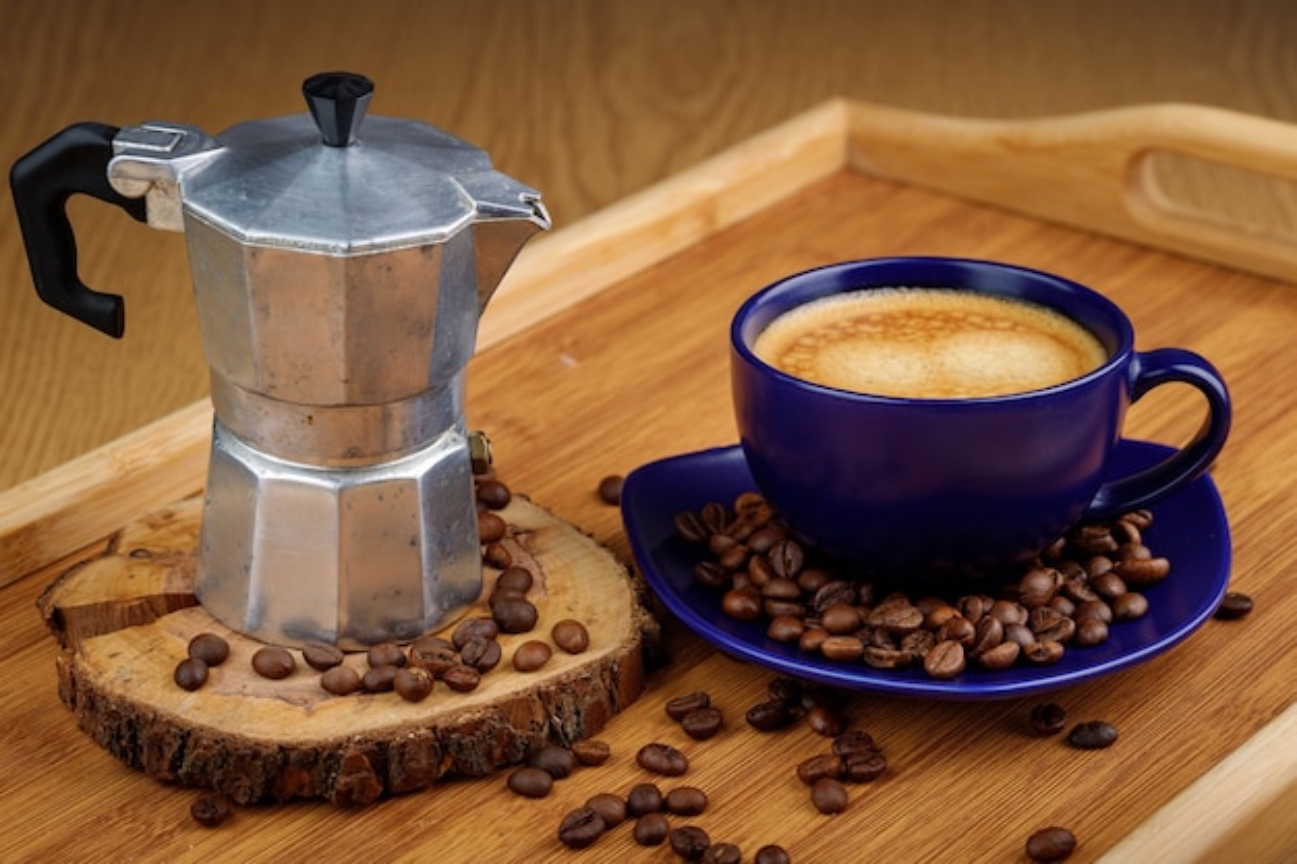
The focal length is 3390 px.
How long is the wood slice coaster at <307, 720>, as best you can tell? 0.137 metres
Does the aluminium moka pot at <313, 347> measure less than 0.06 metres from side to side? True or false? false
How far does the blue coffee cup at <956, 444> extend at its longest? 0.116 metres
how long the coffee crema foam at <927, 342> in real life 0.086 metres
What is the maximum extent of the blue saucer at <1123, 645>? 0.144 metres
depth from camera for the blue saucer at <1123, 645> 0.807 metres
